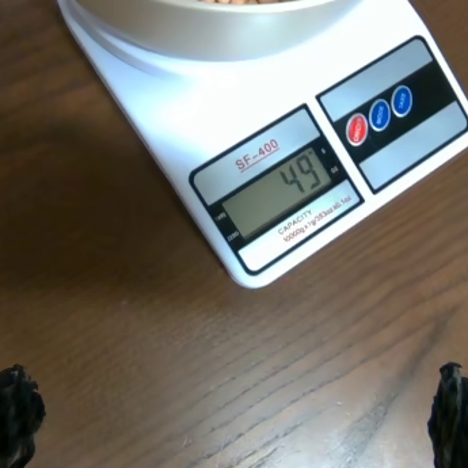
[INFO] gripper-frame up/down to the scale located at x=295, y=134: Up 0.027 metres.
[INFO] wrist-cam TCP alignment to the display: Right 0.028 metres / up 0.009 metres.
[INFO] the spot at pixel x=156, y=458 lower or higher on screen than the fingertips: Lower.
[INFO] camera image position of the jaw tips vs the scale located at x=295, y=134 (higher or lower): Lower.
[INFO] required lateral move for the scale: Right.
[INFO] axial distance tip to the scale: 0.139 metres.
